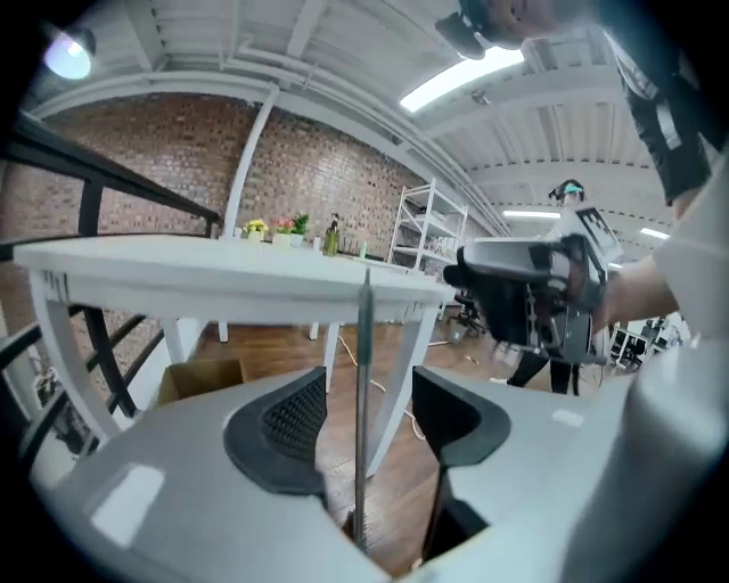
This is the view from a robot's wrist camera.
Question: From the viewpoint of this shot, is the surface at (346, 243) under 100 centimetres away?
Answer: nope

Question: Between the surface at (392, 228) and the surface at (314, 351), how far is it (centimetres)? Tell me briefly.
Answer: The distance is about 166 centimetres.

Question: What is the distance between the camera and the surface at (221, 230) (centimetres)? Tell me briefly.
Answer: Close to 118 centimetres.

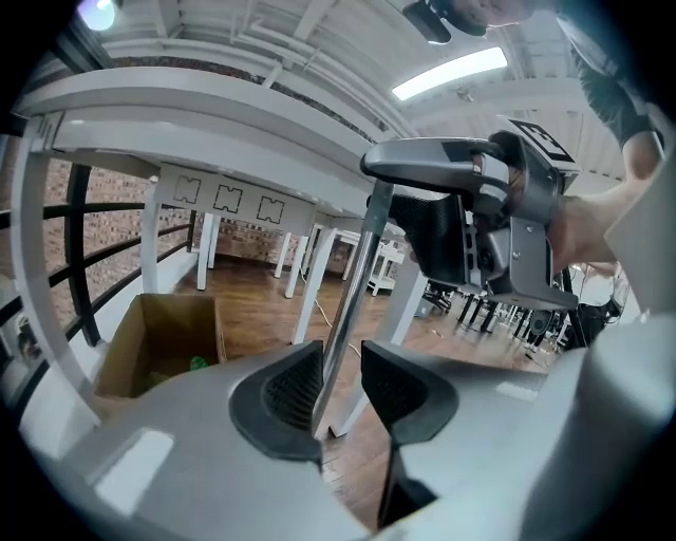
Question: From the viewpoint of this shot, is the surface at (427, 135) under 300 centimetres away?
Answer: yep

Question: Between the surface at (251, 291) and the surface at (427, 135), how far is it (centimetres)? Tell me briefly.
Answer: The distance is about 278 centimetres.

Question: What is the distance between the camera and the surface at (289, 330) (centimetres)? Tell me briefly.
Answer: Close to 79 centimetres.

